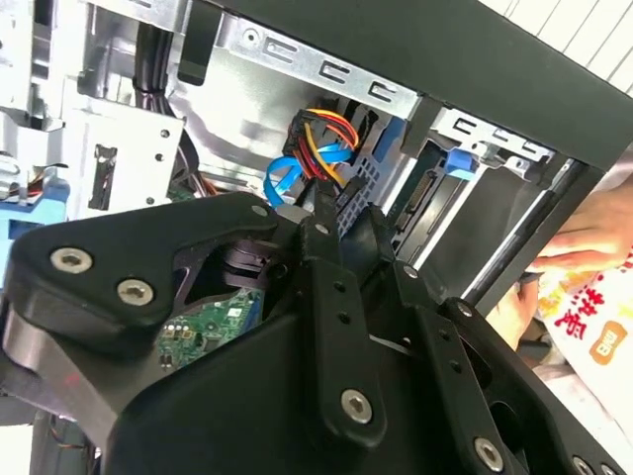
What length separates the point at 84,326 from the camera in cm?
6.2

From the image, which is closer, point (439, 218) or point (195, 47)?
point (195, 47)

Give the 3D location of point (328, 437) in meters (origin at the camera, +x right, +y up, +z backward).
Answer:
(0.002, -0.030, -0.058)

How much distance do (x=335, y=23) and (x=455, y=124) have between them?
72 mm

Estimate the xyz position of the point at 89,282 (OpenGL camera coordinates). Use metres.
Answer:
(-0.037, -0.008, -0.065)

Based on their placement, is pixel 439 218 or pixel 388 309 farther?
pixel 439 218

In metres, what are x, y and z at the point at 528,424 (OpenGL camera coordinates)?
(0.049, -0.044, -0.090)

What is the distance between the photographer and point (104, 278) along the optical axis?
2.64 inches

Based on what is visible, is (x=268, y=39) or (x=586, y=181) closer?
(x=268, y=39)

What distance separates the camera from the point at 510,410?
0.095 m

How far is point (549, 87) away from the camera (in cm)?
17.4

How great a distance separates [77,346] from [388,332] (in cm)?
7.5

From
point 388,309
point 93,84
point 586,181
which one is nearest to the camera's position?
point 388,309

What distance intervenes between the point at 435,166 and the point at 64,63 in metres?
0.166

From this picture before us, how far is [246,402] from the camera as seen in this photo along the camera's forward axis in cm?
6.4

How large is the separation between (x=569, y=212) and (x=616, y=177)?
33.9cm

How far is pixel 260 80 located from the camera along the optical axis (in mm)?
302

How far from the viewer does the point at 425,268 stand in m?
0.318

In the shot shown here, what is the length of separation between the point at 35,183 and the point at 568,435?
0.177 meters

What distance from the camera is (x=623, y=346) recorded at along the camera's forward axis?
604 mm

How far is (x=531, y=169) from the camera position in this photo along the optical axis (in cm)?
21.5

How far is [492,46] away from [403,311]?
0.386 ft

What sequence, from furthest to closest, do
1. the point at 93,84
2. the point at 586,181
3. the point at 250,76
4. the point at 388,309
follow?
the point at 250,76
the point at 586,181
the point at 93,84
the point at 388,309
